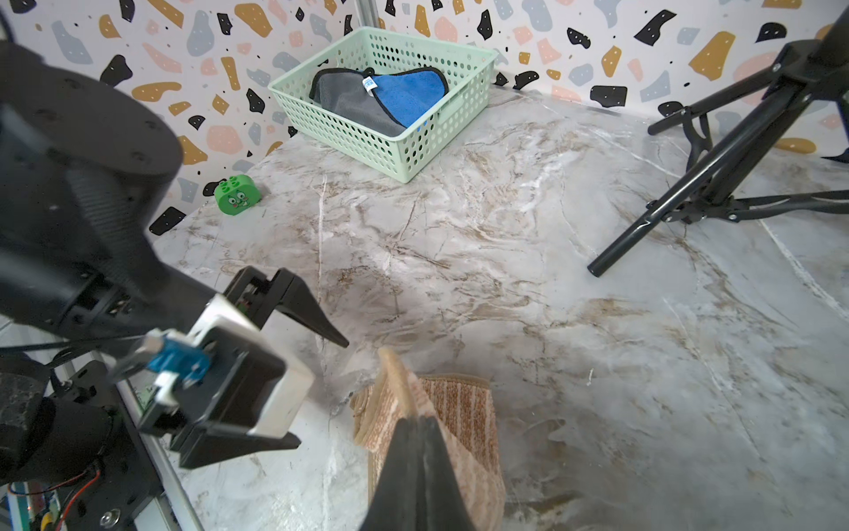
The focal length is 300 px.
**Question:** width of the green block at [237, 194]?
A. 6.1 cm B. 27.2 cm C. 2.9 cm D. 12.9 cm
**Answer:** A

